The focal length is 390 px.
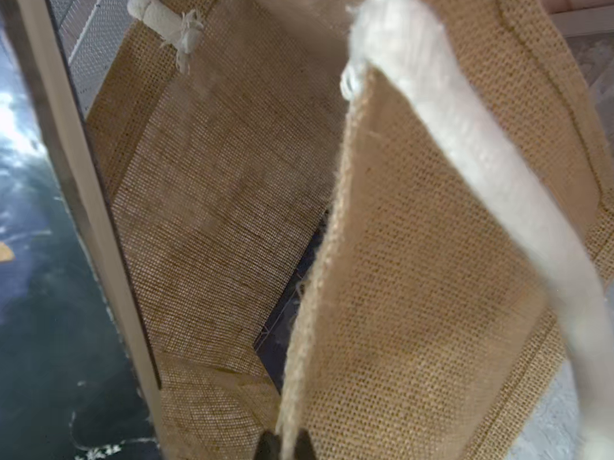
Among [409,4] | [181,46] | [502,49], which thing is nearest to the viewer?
[409,4]

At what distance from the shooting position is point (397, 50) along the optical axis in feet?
0.224

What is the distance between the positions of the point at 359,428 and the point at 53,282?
11.2 centimetres

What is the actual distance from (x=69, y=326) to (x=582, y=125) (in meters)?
0.201

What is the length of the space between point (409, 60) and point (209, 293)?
0.771ft

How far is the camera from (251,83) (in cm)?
24.4

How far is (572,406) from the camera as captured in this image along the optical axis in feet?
0.733

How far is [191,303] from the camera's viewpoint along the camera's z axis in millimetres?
266

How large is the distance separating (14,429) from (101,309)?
0.130 ft

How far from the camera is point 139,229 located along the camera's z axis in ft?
0.770

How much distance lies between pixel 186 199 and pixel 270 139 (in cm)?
6.8

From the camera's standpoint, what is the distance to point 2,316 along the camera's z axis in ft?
0.293

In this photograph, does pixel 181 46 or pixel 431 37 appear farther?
pixel 181 46

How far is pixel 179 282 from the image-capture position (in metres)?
0.257

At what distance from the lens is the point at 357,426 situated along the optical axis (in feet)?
0.471

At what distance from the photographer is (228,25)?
0.222 m

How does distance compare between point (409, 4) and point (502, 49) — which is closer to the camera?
point (409, 4)

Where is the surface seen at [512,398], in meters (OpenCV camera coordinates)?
(0.122, 0.094, 0.237)

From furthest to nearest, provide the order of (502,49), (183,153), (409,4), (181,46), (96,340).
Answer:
(183,153) → (181,46) → (502,49) → (96,340) → (409,4)

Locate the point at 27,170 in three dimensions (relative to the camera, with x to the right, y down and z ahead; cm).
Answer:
(-6.1, -1.2, 8.1)

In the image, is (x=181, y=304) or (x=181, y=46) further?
(x=181, y=304)

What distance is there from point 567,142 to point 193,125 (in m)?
0.194

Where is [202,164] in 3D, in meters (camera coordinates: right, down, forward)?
(-0.069, -0.040, 0.250)
